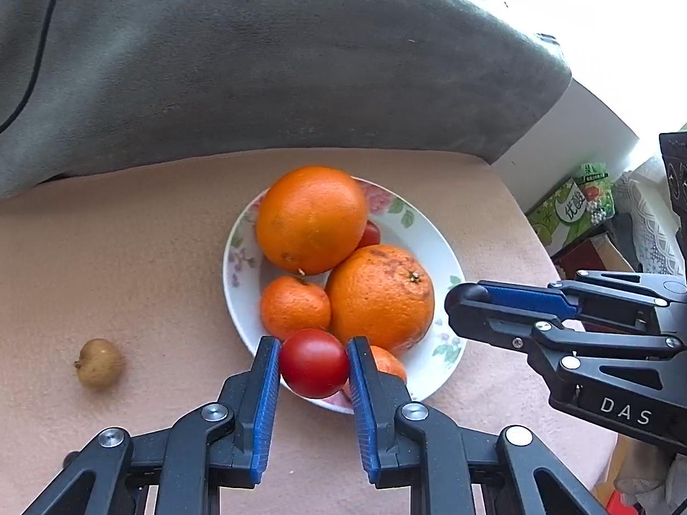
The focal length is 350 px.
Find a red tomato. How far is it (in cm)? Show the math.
Position in the image: (313, 362)
Opposite edges: (288, 338), (339, 389)
Apparent size = sqrt((339 - 288)^2 + (389 - 338)^2) = 72 px
Physical size ≈ 2.4 cm
Depth = focal length * physical size / apparent size = 350 * 2.4 / 72 = 11.7 cm
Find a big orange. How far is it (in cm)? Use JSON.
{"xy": [313, 212], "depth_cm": 18.2}
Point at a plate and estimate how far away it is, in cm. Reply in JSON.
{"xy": [434, 357], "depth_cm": 21.6}
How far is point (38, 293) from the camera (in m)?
0.171
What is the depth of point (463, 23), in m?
0.204
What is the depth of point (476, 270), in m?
0.305
